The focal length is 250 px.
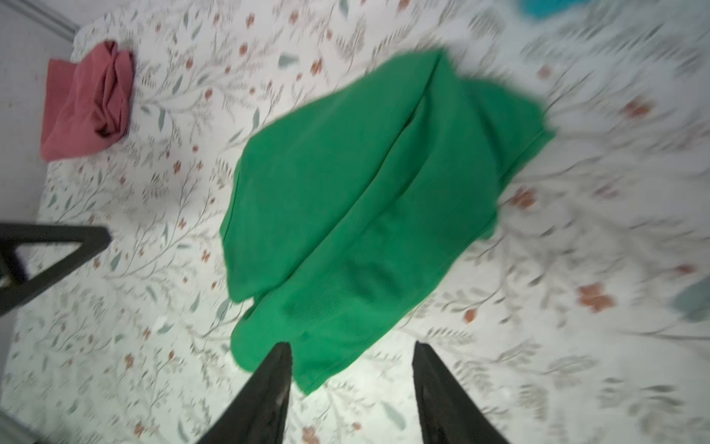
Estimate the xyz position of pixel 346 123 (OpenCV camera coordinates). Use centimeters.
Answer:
(-0.5, -7.4, 21.2)

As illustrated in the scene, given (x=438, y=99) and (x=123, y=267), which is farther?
(x=123, y=267)

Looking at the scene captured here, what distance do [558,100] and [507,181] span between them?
70 mm

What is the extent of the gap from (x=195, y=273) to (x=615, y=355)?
0.394 metres

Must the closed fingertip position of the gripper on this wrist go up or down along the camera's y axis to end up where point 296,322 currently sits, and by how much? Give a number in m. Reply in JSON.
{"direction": "down", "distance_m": 0.026}

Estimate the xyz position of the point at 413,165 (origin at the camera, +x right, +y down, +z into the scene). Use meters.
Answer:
(0.048, -0.037, 0.195)

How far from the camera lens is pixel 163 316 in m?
0.317

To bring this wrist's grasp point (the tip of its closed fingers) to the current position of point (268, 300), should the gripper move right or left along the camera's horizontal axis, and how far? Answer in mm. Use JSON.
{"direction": "left", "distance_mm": 66}

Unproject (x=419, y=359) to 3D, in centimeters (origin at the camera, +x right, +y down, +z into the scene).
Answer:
(2.4, 4.9, 9.1)

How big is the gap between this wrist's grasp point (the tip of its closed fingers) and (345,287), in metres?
0.097

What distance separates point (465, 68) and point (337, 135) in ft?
0.421

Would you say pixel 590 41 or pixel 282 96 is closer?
pixel 590 41

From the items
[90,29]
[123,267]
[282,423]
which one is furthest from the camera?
[90,29]

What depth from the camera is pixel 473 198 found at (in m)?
0.175

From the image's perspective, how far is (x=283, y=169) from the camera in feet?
0.744

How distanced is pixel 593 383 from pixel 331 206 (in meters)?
0.210

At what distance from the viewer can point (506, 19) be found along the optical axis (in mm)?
214

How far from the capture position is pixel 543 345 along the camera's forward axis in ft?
0.573

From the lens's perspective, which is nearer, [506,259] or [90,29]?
[506,259]

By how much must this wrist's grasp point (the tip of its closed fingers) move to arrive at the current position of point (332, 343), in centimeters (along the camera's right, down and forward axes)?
(-1.6, 5.1, 11.8)

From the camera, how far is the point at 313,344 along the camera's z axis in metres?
0.216

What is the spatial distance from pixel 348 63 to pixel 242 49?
16.7 cm

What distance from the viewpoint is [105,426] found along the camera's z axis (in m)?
0.328

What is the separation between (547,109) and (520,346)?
0.170m

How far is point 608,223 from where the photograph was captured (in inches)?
6.73

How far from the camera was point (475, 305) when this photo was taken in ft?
0.635

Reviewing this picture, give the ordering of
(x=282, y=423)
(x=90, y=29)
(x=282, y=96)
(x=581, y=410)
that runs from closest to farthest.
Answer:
(x=282, y=423) < (x=581, y=410) < (x=282, y=96) < (x=90, y=29)
